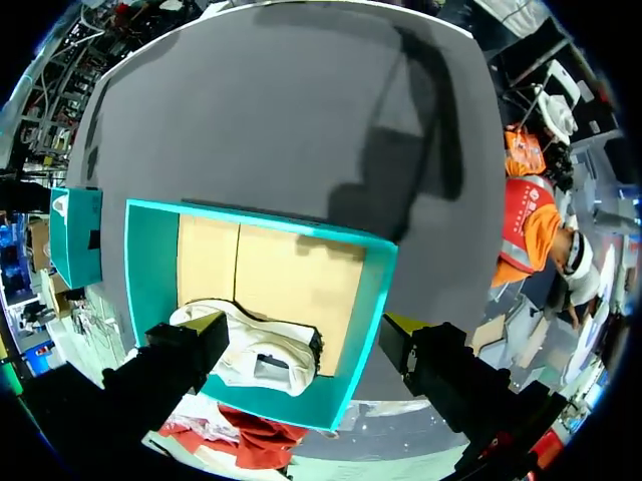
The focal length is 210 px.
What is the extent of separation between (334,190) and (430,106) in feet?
0.850

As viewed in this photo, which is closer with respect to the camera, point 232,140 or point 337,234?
point 337,234

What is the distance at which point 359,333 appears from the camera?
25.3 cm

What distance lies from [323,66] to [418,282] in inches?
17.44

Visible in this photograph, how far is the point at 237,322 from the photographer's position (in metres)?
0.315

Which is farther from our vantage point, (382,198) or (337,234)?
(382,198)

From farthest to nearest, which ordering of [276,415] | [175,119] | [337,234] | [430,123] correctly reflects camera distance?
[175,119] → [430,123] → [276,415] → [337,234]

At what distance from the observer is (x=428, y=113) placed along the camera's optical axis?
0.990ft

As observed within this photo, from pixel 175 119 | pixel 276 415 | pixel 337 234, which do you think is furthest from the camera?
pixel 175 119

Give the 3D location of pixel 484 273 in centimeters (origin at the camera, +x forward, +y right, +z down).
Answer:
(31.7, 33.3, 6.5)

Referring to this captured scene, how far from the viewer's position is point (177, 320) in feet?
1.022

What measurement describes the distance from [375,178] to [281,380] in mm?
354

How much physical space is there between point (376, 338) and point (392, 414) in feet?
4.567

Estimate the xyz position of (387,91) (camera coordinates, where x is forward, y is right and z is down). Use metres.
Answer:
(0.306, 0.135, -0.275)

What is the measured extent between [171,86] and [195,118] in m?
0.186

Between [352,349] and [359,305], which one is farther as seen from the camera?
[359,305]

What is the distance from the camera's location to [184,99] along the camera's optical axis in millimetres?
345

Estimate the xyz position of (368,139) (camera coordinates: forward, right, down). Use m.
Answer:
(0.320, 0.090, -0.168)

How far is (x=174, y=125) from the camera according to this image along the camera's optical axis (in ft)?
1.158

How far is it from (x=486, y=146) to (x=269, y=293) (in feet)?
1.683

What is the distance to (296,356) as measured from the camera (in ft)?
0.904

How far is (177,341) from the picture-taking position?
64 mm

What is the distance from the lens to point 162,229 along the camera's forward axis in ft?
1.054
